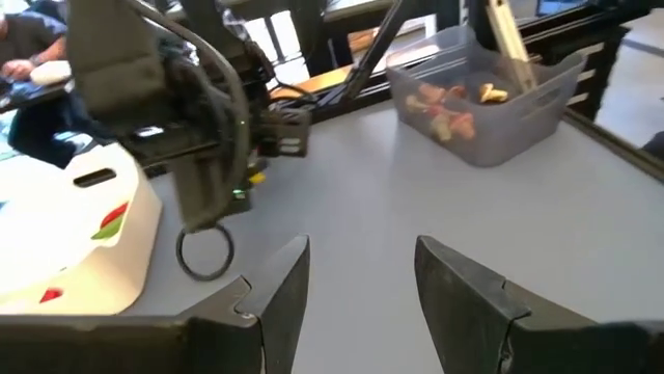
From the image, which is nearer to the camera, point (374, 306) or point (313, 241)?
point (374, 306)

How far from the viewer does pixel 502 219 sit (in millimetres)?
315

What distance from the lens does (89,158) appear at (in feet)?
1.50

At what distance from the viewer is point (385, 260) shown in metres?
0.31

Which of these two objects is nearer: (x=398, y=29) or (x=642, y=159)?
(x=642, y=159)

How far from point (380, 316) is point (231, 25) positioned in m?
0.38

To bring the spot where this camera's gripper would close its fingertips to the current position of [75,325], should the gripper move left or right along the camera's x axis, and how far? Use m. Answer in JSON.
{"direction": "left", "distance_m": 0.037}

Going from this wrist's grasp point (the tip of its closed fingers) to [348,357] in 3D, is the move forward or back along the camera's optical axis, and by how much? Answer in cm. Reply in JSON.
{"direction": "forward", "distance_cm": 14.7}

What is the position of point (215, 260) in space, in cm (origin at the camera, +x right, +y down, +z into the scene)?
(-13.0, 7.6, 36.5)

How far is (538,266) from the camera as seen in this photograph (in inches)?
10.77

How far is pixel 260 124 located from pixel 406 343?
0.27 meters

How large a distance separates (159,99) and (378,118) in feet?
1.09

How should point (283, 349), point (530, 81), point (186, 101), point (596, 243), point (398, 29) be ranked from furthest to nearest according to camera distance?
point (398, 29) → point (530, 81) → point (596, 243) → point (186, 101) → point (283, 349)

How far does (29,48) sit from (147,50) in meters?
2.62

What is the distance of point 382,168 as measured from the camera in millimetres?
409

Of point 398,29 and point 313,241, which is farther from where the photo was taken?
point 398,29

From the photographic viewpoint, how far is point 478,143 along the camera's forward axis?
1.144 feet

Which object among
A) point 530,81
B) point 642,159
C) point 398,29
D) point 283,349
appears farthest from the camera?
point 398,29

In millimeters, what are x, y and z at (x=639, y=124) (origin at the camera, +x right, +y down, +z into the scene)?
(1302, -283, 1422)

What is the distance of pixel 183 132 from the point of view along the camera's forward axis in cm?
24.6

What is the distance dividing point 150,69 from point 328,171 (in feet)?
0.82

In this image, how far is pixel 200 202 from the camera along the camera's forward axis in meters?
0.25

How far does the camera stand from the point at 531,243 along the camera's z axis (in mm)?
290

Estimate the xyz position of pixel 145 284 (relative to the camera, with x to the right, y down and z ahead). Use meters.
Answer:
(-0.206, 0.102, 0.362)

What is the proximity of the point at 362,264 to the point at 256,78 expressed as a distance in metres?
0.30

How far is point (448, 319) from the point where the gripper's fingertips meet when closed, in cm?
3.6

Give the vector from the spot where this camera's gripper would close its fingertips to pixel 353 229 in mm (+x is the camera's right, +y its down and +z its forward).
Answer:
(9, 21, 241)
